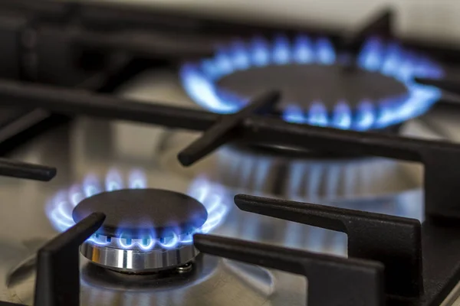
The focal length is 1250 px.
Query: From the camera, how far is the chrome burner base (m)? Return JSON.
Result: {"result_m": 0.477}
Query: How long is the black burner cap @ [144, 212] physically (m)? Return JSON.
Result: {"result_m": 0.052}
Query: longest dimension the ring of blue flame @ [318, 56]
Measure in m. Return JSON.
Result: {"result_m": 0.142}
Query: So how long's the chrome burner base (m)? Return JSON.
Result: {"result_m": 0.043}
